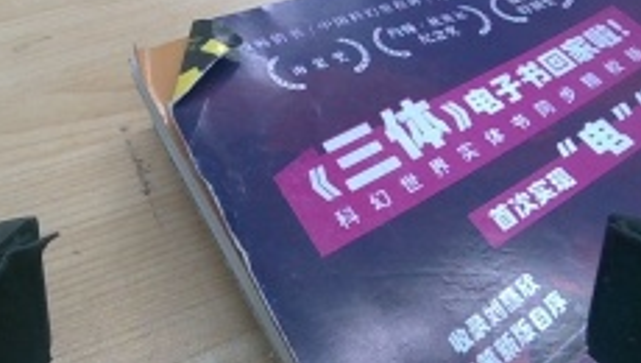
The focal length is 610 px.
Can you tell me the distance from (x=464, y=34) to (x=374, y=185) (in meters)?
0.064

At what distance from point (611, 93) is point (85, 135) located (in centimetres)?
15.2

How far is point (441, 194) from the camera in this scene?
143 mm

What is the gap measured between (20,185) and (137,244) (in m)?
0.043

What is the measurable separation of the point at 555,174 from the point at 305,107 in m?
0.062

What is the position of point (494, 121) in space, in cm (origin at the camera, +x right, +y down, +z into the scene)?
(4.3, -1.5, 16.0)

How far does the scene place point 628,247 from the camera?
0.289 ft

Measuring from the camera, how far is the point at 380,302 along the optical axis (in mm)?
123

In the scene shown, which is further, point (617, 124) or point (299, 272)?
point (617, 124)

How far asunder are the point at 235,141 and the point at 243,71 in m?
0.025

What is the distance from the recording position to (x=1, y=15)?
218 millimetres

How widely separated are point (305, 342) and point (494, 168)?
6.5cm

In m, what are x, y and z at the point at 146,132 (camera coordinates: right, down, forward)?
(-0.055, -0.015, 0.188)

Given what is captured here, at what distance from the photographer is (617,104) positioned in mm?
168

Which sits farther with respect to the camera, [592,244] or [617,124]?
[617,124]

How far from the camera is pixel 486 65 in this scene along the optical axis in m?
0.172

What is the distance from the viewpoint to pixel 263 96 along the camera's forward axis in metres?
0.155

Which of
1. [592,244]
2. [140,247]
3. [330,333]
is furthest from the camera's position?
[140,247]

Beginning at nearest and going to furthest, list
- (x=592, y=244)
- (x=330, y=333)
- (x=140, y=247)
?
(x=330, y=333) → (x=592, y=244) → (x=140, y=247)

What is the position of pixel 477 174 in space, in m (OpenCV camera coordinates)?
(0.036, -0.001, 0.148)

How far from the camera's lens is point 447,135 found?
15.4 cm

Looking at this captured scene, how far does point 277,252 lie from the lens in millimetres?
126
